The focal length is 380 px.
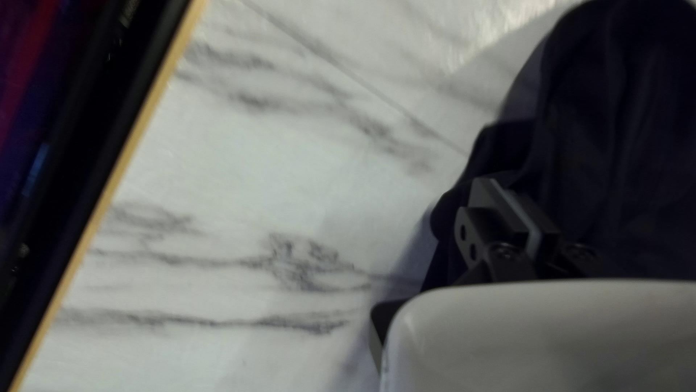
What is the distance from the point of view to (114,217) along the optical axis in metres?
0.21

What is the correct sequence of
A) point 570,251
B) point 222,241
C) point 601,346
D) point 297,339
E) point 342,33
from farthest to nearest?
point 297,339
point 222,241
point 342,33
point 570,251
point 601,346

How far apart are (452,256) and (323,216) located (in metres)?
0.08

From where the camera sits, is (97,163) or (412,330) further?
(97,163)

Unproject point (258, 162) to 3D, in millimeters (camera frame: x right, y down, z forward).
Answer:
(-44, -20, 214)

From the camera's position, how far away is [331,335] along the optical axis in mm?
260

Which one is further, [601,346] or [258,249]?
[258,249]

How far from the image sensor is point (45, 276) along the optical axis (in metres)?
0.22

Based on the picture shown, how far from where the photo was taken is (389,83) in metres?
0.21

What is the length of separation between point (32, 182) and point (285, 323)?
16.2 centimetres

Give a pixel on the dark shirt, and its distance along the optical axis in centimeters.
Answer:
[616,139], 22.2 centimeters

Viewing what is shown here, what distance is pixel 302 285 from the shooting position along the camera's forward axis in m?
0.24

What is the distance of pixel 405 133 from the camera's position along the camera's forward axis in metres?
0.22

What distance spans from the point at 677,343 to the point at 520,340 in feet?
0.09

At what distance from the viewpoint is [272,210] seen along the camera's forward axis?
0.737 feet

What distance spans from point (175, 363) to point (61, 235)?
10.5 cm

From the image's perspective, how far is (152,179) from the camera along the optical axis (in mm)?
208

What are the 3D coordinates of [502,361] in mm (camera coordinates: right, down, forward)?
(28, 28, 65)
